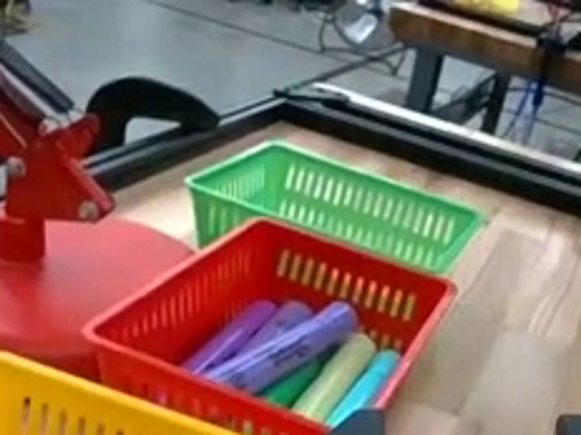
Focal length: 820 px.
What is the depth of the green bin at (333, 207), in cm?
50.2
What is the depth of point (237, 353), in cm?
38.4
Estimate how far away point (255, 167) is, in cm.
52.3
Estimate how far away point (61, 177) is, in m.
0.369
